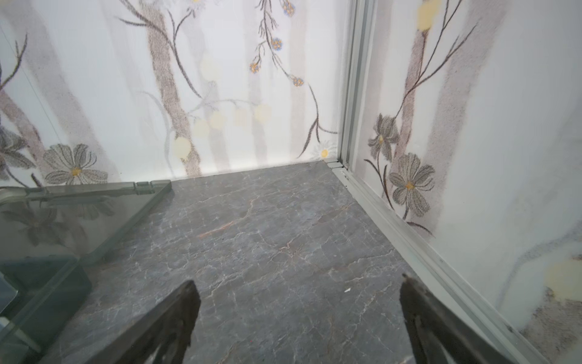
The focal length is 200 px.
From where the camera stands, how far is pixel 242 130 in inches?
18.98

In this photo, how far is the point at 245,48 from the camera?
0.418 meters

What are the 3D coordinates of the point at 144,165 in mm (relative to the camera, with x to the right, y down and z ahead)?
(-340, -18, 452)

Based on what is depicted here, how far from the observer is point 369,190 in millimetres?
475

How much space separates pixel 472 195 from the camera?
271 mm

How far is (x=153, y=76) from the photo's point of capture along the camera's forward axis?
394 mm

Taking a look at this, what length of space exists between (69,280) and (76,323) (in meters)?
0.041

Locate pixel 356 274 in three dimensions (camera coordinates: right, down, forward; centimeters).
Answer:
(7.1, 11.6, 25.4)

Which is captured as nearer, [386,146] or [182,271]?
[182,271]

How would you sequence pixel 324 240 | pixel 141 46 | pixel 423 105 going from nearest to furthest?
pixel 324 240 < pixel 423 105 < pixel 141 46

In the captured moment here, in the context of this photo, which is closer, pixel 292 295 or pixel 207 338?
pixel 207 338

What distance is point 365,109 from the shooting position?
0.474 metres

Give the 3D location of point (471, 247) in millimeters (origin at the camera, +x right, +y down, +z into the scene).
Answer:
(236, 94, 282)

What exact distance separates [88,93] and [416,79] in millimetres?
578

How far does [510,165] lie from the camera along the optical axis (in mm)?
228

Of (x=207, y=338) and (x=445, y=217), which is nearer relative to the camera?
(x=207, y=338)

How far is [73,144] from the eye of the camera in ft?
1.317

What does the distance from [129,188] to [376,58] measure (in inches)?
21.25

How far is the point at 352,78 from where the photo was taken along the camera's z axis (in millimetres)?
468

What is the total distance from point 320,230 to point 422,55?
294 millimetres

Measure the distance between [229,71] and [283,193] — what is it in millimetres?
262

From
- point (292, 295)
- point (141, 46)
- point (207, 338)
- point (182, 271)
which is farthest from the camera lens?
point (141, 46)

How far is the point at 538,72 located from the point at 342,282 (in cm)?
28.3
